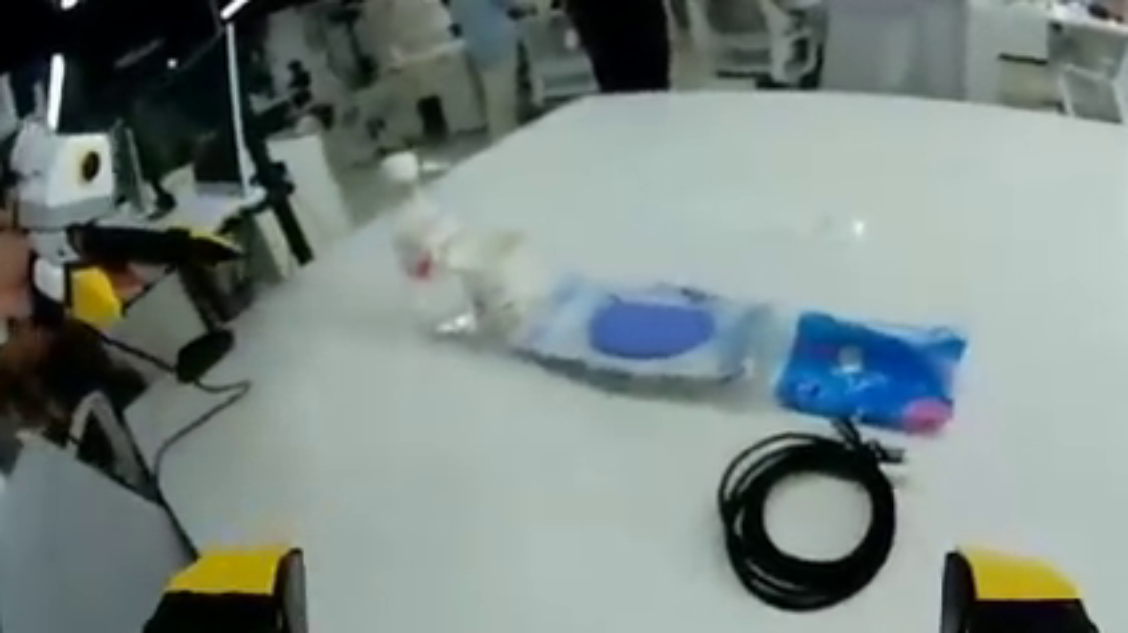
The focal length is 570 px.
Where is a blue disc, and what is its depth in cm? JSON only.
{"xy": [629, 328], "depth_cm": 47.3}
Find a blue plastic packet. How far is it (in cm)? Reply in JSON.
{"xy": [865, 373], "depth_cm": 37.7}
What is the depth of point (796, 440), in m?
0.352
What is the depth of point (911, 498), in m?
0.291
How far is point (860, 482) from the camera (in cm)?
31.2
